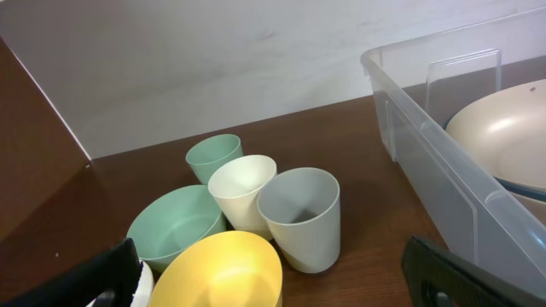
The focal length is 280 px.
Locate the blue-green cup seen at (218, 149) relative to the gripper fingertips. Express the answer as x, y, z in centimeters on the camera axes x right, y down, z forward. (-8.1, -4.0, 31.5)
